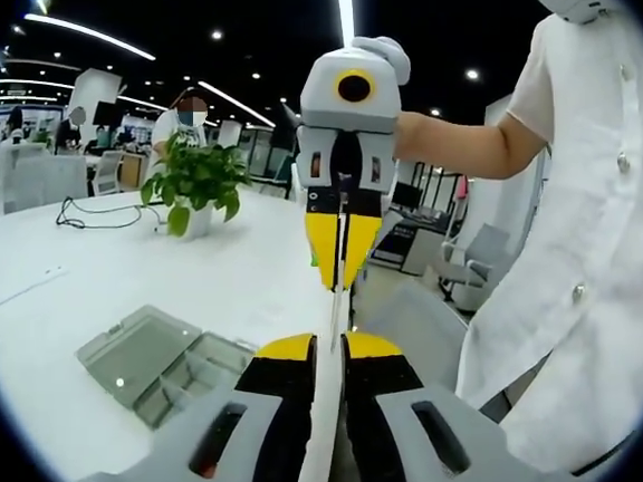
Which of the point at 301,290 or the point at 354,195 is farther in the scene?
the point at 301,290

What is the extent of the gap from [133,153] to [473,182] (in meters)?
5.779

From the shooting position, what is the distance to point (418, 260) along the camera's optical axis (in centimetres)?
297.3

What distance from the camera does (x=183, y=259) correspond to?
518mm

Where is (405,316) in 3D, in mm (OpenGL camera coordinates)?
(123, -112, -320)

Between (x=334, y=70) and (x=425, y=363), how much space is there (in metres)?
0.300

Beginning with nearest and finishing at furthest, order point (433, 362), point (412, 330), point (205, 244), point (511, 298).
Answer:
point (511, 298) → point (433, 362) → point (412, 330) → point (205, 244)

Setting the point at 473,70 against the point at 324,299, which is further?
the point at 473,70

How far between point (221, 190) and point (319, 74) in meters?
0.575

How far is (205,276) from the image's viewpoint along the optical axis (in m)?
0.485

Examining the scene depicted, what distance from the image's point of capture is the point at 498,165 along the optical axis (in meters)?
0.272

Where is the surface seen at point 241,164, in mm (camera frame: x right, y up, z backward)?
(-251, 237, -679)

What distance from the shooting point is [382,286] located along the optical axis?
2499 millimetres

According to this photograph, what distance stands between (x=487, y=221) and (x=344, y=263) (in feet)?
8.188

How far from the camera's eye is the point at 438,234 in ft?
9.089

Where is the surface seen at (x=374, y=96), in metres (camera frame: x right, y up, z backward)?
(0.038, 0.103, -0.142)

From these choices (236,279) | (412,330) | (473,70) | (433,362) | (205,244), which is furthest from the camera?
(473,70)

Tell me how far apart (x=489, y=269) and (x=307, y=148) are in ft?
6.973

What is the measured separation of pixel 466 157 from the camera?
0.268 m

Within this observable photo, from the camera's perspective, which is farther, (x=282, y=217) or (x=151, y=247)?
(x=282, y=217)

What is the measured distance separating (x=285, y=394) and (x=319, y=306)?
1.456ft

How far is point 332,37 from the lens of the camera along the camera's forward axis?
2289 mm

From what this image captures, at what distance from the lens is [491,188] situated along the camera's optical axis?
6.594ft
